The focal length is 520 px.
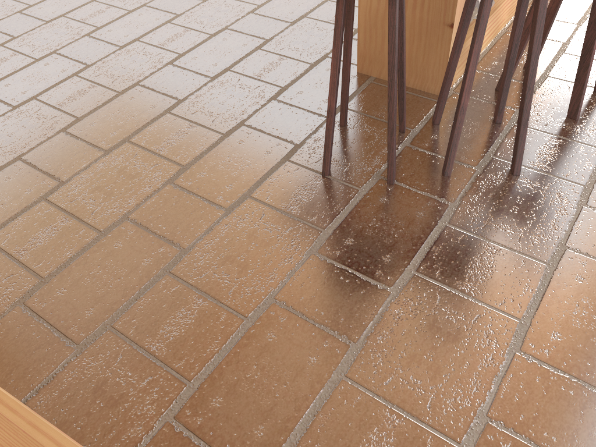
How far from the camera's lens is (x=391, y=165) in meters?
2.27

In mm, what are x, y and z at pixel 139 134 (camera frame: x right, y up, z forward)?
(-840, 473, 2735)

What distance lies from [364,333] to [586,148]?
148 cm

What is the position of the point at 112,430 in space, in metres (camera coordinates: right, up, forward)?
(-0.59, -0.65, 1.62)

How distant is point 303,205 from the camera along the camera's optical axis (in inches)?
89.6

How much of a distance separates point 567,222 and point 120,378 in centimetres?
182

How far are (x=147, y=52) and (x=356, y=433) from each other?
9.08ft

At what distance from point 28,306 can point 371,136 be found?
1.71 meters

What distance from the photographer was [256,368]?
5.71 feet

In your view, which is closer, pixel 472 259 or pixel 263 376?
pixel 263 376

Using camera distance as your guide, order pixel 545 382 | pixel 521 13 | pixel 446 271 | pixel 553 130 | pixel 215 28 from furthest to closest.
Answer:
pixel 215 28 → pixel 553 130 → pixel 521 13 → pixel 446 271 → pixel 545 382

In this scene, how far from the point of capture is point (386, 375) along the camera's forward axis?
1.69 metres

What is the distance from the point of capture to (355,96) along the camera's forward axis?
2855mm

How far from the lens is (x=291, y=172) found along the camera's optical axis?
2437 millimetres

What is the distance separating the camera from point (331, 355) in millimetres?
1757

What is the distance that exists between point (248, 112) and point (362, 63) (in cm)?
73

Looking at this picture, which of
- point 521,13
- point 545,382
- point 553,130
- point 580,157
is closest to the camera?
point 545,382

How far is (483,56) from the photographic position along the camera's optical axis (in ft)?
10.1

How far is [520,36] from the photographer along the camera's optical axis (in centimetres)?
220

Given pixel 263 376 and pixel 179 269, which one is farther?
pixel 179 269

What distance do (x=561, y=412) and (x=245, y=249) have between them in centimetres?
125

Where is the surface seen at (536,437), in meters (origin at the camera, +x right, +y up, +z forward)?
(0.71, -0.63, 1.53)

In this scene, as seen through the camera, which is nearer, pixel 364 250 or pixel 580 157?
pixel 364 250
